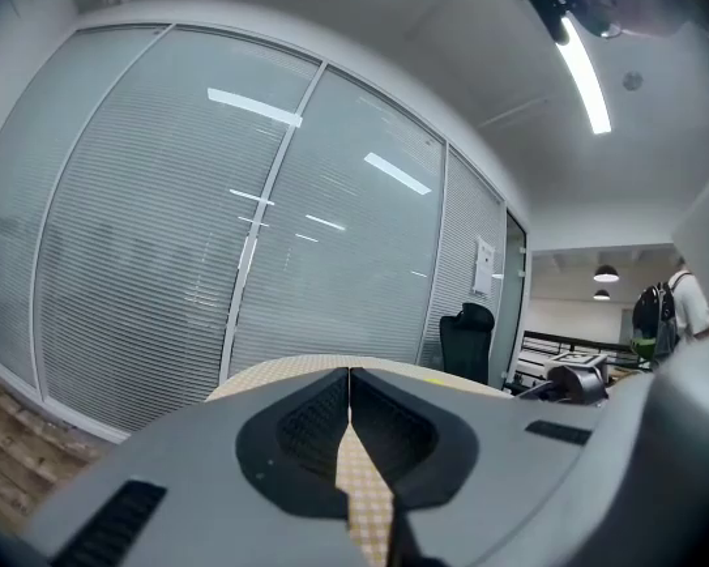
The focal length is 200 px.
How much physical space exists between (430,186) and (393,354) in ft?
3.71

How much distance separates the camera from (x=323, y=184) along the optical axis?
34.44 inches

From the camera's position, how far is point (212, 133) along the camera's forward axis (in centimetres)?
60.3

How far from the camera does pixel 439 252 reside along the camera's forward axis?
1.26m

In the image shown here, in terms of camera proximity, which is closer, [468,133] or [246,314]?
[246,314]

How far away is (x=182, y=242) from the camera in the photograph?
0.60 meters

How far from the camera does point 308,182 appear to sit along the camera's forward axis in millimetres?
839

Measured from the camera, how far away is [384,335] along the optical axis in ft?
3.56

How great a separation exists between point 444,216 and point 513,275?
1.89m

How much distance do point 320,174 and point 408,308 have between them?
0.88 metres

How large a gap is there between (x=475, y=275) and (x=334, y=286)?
1.26m

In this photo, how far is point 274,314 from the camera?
800 mm

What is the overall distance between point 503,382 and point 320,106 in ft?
11.38

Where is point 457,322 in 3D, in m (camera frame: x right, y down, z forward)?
(0.634, 0.240, 1.141)

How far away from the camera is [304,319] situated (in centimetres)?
86.5

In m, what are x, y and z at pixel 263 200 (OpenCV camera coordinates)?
(-0.388, -0.354, 0.747)

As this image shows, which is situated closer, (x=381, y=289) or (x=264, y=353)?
(x=264, y=353)

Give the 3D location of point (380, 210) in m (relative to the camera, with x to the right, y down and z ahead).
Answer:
(0.146, -0.397, 1.037)

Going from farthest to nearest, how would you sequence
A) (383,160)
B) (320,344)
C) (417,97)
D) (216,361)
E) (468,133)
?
(468,133) → (417,97) → (383,160) → (320,344) → (216,361)

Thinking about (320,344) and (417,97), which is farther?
(417,97)

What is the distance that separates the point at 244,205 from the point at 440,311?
131.2 centimetres

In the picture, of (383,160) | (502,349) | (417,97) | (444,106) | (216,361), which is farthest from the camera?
(502,349)

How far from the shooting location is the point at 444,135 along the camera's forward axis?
129.0 cm
